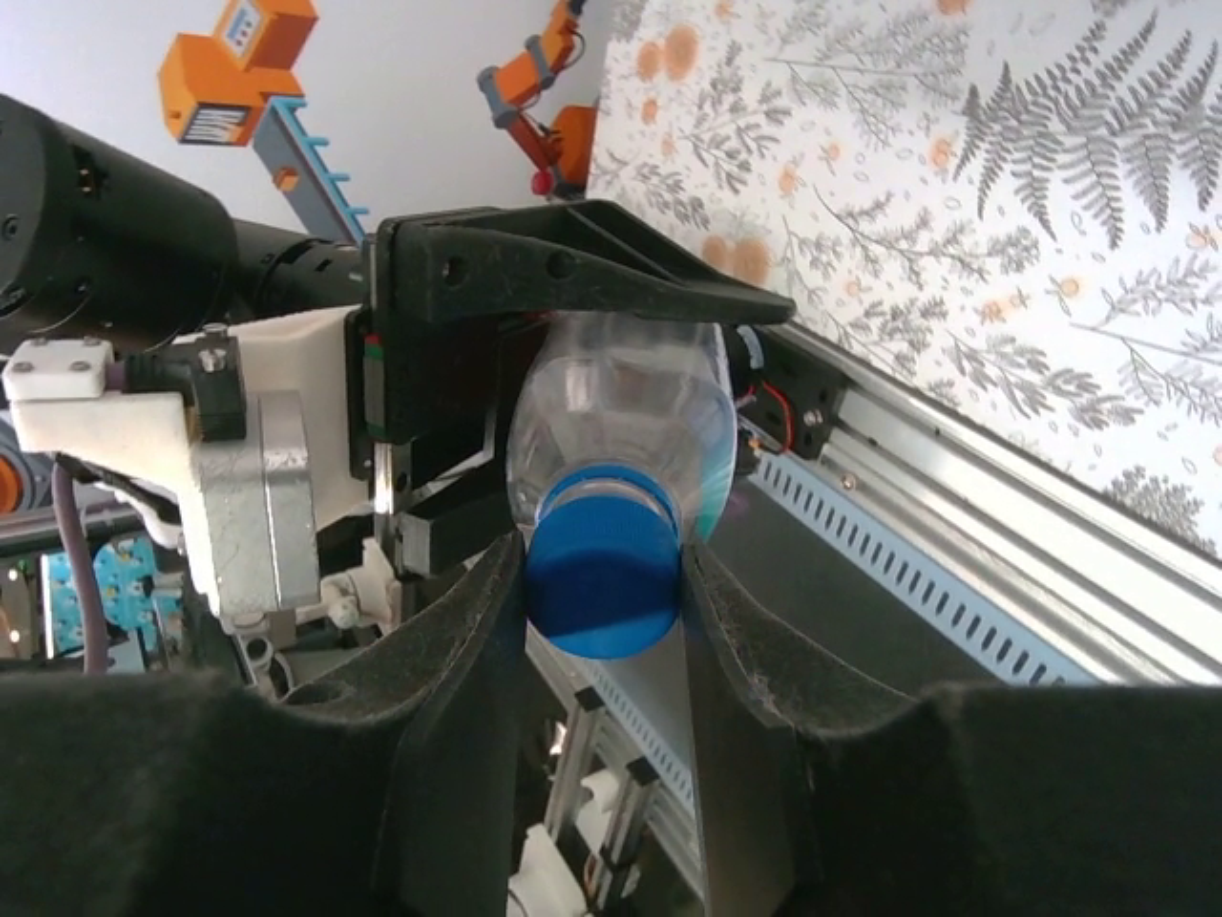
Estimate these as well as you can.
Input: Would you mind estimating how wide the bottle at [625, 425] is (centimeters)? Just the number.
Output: 5.1
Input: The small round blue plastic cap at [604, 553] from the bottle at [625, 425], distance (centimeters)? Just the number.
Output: 4.5
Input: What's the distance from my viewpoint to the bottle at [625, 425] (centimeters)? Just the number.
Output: 17.2
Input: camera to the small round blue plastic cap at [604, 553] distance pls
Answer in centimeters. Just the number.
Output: 13.4
